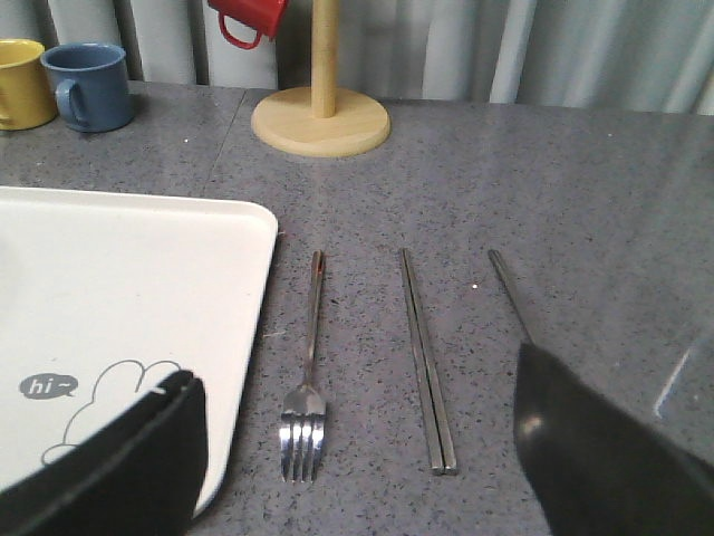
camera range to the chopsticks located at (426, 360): 35.0 centimetres.
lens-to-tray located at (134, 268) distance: 39.9 centimetres.
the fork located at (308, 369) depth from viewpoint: 33.9 centimetres.
